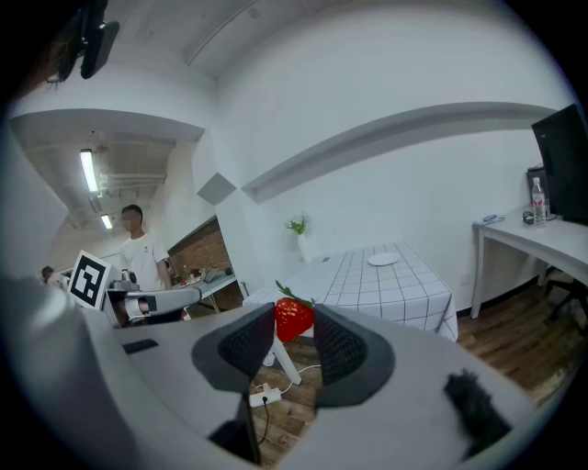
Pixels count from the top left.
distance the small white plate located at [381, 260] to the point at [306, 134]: 32.9 inches
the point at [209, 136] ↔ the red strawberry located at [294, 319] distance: 56.2 inches
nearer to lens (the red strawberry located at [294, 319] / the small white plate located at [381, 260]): the red strawberry
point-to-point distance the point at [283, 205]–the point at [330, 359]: 42.1 inches
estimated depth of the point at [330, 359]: 3.0 inches
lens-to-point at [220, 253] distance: 64.2 inches
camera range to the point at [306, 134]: 29.4 inches
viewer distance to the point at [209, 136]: 36.4 inches
